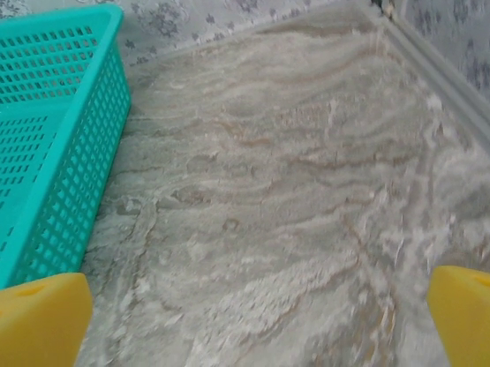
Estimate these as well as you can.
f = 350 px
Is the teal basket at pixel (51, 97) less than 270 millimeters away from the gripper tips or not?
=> No
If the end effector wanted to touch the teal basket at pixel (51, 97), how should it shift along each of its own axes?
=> Left by 254 millimeters; down by 44 millimeters; forward by 349 millimeters
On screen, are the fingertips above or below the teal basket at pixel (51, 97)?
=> Below
